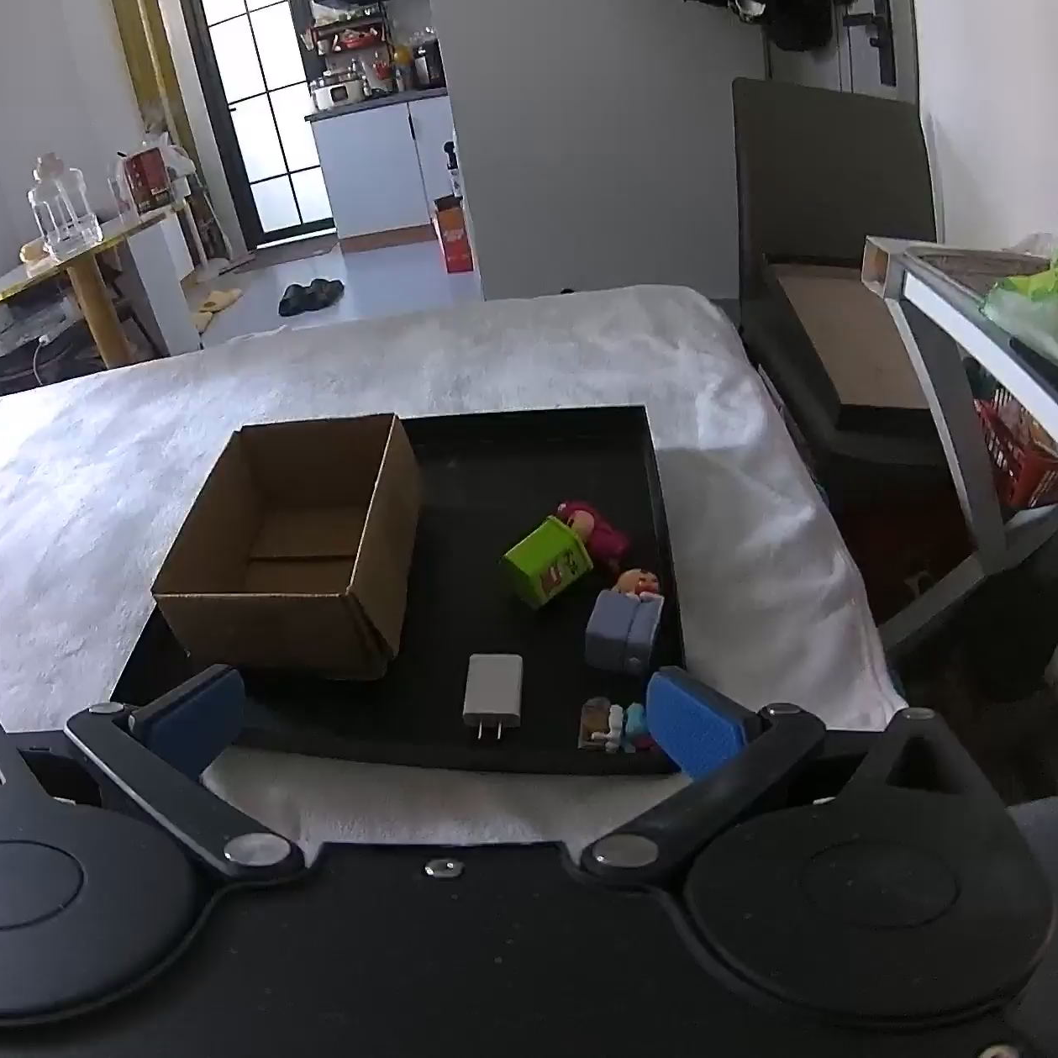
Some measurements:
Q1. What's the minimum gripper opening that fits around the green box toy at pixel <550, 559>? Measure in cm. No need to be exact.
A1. 6

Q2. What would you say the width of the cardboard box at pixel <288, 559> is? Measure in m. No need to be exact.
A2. 0.17

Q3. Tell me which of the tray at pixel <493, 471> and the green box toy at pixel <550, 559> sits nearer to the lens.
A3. green box toy

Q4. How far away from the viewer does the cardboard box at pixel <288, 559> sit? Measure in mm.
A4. 505

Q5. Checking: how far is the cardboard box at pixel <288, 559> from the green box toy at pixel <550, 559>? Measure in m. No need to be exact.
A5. 0.22

